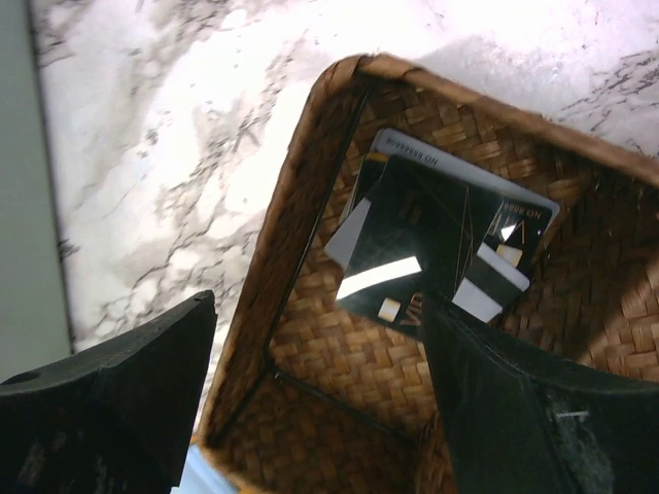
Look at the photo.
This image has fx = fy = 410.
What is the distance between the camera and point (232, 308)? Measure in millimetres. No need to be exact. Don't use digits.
Two hundred fifty-one millimetres

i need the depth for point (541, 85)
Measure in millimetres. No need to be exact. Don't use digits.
One hundred sixty-seven millimetres

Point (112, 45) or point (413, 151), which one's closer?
Point (413, 151)

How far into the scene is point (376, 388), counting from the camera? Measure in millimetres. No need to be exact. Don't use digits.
Two hundred thirty-four millimetres

